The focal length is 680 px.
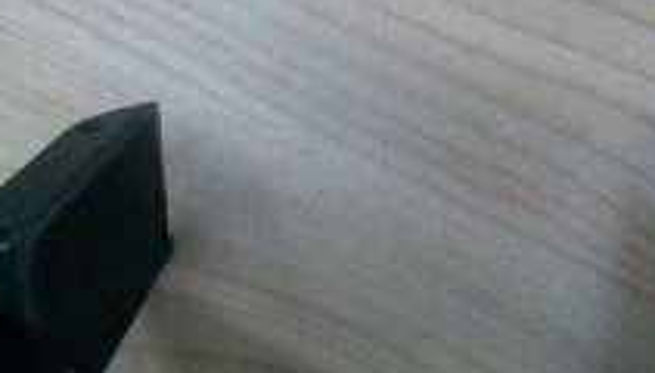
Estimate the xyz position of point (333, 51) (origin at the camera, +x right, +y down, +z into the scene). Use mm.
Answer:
(1, -24, 120)

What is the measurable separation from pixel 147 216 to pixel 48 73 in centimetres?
5.1

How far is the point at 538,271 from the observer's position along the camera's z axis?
0.104 meters

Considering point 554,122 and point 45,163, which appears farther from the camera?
point 554,122

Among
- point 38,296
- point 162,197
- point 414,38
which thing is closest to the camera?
point 38,296

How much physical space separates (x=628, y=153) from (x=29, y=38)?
108 mm

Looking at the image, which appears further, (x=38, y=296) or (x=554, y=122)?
(x=554, y=122)

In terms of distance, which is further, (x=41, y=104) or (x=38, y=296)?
(x=41, y=104)

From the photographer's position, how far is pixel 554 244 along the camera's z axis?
10.5cm

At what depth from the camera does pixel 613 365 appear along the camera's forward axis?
0.099 meters

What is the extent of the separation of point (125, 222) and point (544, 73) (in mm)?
74

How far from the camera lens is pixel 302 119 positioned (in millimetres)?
115

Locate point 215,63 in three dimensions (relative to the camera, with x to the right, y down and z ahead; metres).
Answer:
(-0.020, -0.022, 0.120)

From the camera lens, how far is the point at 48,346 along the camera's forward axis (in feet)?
0.212

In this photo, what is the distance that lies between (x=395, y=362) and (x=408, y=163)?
31 millimetres

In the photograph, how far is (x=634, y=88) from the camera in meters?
0.113

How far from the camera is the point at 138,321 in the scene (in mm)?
106

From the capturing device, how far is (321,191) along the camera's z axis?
0.364 feet

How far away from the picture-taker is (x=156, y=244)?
3.74 inches

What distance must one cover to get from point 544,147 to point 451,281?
0.028 meters

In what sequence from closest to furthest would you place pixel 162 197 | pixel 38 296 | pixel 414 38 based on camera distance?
pixel 38 296
pixel 162 197
pixel 414 38

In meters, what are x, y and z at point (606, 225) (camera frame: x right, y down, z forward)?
(0.044, 0.006, 0.105)

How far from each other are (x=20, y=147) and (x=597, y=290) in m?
0.097
